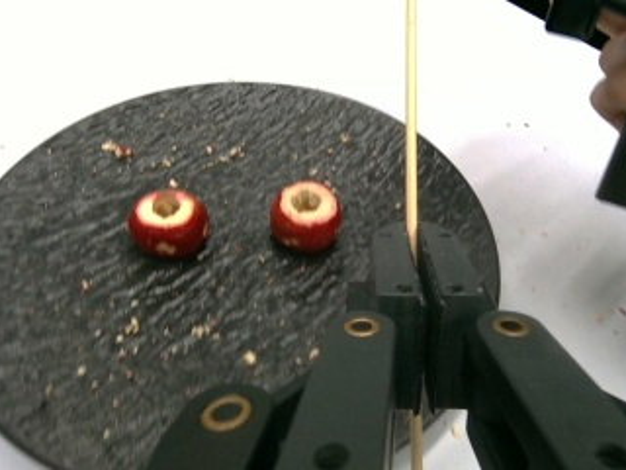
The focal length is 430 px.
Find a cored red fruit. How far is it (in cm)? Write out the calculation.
Position in the image: (306, 210)
Edge pixels: (270, 216), (341, 216)
Size in pixels = 341 - 270 = 71 px
True size ≈ 3.0 cm
Depth = focal length · true size / size in pixels = 430 · 3.0 / 71 = 18.2 cm
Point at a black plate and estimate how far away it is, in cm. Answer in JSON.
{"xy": [81, 384], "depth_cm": 13.2}
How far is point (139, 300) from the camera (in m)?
0.16
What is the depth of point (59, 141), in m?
0.19
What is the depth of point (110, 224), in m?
0.18
